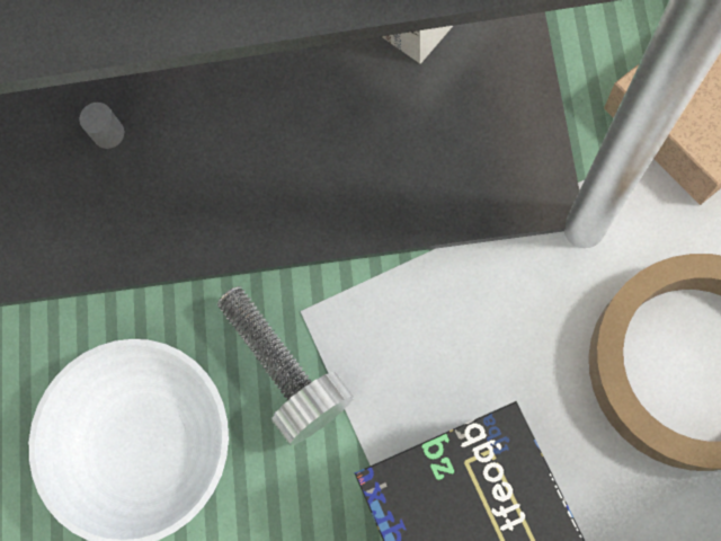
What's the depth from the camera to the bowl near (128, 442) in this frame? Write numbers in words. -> Forty-seven centimetres
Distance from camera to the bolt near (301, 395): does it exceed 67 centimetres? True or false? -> False
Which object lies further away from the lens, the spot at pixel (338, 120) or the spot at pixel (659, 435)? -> The spot at pixel (338, 120)
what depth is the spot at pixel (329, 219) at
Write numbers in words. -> Forty-nine centimetres
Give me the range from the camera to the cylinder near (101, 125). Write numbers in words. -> Forty-nine centimetres
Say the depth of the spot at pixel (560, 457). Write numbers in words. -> Forty-six centimetres
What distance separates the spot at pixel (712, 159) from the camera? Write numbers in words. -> Forty-six centimetres
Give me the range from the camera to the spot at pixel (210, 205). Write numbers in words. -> Forty-nine centimetres
